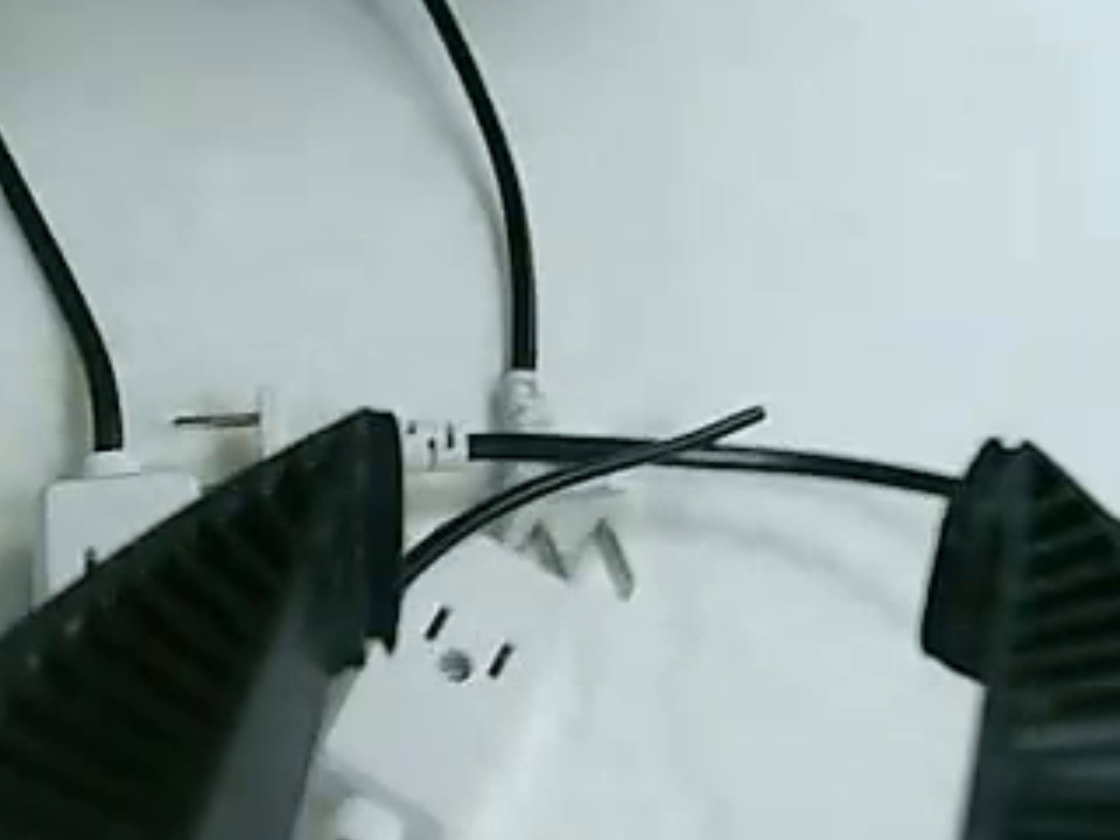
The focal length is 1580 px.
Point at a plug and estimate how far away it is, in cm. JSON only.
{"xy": [432, 719], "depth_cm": 25.3}
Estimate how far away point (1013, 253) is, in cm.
36.3
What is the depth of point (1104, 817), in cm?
8.6
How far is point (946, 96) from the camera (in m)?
0.389
